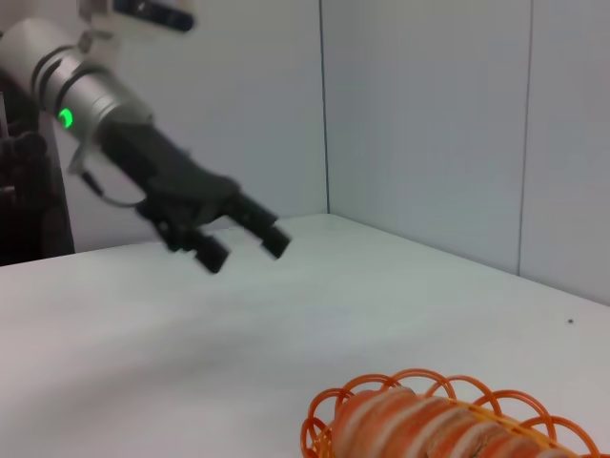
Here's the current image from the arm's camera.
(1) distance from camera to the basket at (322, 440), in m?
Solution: 0.294 meters
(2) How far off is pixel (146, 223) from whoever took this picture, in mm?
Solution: 852 millimeters
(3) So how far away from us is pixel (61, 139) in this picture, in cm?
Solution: 78.6 centimeters
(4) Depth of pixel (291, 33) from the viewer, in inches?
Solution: 35.5 inches
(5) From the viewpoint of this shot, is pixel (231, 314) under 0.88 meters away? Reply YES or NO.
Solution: YES
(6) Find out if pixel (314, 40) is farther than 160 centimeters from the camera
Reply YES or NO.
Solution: NO
